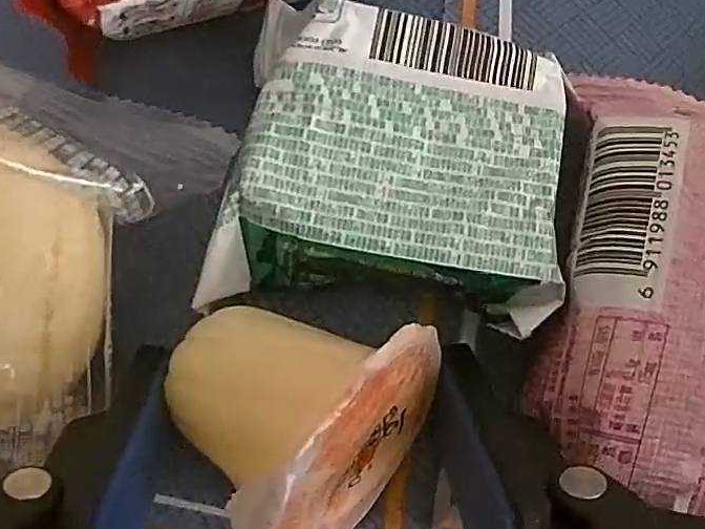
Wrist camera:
If a zoomed-in crop is centered on the pale yellow jelly cup at (296, 405) and I want it on the pink packet at (685, 292) instead, which way do I slide the crop, left or right? Right
After mirroring the image left-to-right, would the pink packet at (685, 292) sit to the right or left of the pale yellow jelly cup at (296, 405)? Left
If this photo were turned upside down, which would then appear lower in it: the pale yellow jelly cup at (296, 405) or the pink packet at (685, 292)? The pink packet
Which of the pale yellow jelly cup at (296, 405) or the pink packet at (685, 292) has the larger y coordinate if y increases downward in the image? The pale yellow jelly cup
